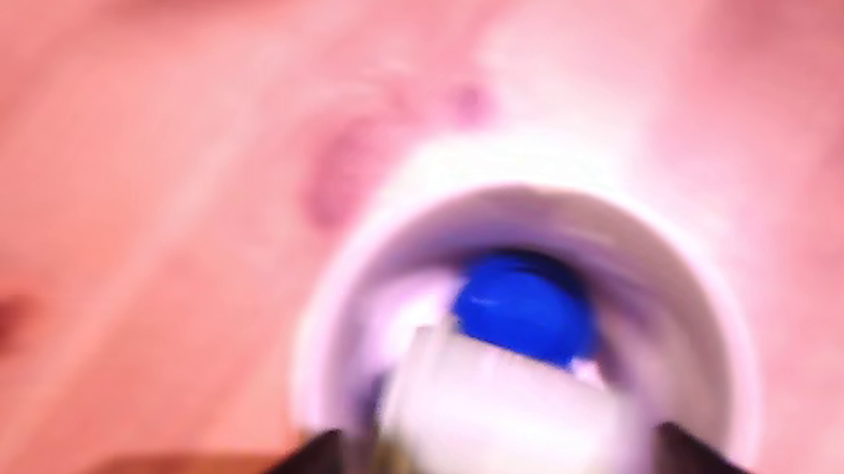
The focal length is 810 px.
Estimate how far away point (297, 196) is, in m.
0.228
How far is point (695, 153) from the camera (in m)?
0.234
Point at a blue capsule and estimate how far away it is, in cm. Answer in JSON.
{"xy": [523, 306], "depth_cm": 20.7}
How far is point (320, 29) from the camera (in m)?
0.233
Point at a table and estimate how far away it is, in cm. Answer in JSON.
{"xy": [99, 106], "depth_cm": 22.8}
